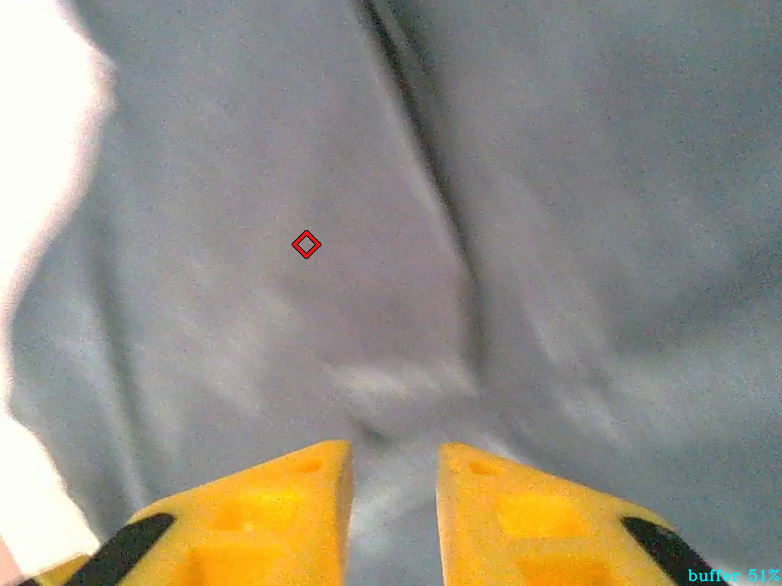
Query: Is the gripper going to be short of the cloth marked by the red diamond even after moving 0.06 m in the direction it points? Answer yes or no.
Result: yes
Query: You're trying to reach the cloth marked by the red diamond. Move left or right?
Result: left
